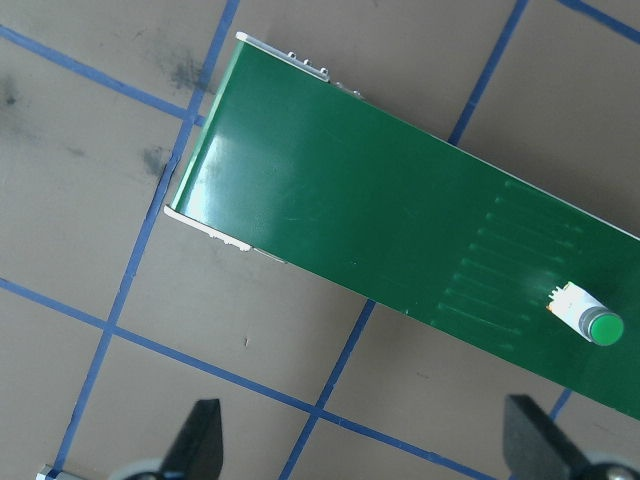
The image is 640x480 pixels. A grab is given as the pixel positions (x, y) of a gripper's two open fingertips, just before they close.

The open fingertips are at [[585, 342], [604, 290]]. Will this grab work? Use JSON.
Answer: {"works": true}

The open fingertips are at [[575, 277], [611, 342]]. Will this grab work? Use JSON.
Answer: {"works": true}

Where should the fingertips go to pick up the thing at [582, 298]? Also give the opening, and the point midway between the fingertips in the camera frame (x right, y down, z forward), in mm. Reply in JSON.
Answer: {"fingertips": [[571, 339], [600, 290]], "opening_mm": 47, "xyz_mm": [217, 65, 384]}

